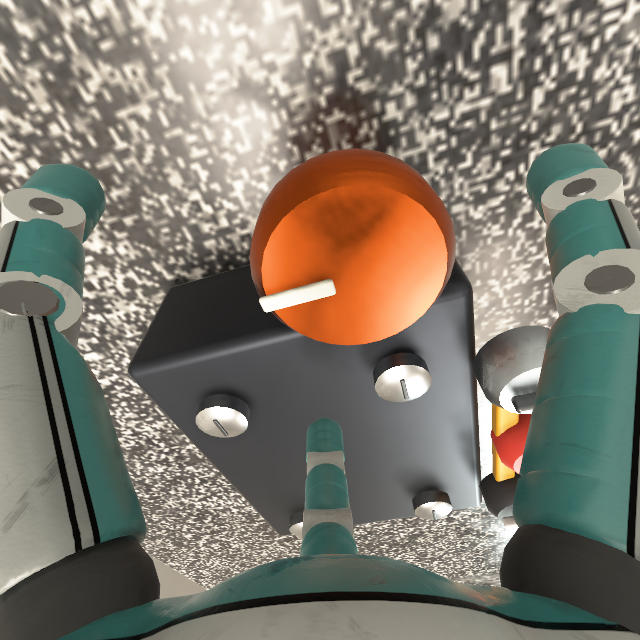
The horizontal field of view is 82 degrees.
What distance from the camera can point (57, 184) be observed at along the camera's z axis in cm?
9.3

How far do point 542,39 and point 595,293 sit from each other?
22.5 centimetres

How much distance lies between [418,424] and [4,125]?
13.42 inches

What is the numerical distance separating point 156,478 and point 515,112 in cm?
56.8

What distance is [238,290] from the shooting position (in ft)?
0.863

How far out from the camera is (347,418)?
10.41 inches

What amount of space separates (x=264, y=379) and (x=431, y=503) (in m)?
0.199

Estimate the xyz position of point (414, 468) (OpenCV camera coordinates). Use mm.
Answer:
(81, 127, 311)

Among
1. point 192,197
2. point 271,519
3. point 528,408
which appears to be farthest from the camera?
point 271,519

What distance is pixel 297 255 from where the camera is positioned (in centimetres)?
15.1

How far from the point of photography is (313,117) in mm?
231

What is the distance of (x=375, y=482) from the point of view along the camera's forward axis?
325 millimetres

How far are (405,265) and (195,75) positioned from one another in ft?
0.574

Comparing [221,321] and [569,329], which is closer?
[569,329]

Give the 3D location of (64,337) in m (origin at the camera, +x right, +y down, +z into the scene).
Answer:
(-0.046, 0.003, 0.065)

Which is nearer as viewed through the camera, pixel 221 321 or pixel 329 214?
pixel 329 214

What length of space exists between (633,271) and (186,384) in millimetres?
230

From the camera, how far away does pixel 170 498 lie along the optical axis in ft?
1.782

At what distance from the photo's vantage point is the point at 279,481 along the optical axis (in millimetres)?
320

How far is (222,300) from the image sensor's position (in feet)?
0.849

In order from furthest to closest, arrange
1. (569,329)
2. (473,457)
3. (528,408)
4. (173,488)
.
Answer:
1. (173,488)
2. (473,457)
3. (528,408)
4. (569,329)

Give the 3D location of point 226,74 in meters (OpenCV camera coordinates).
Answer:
(-0.055, -0.145, 0.216)

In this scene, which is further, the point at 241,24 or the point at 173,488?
the point at 173,488
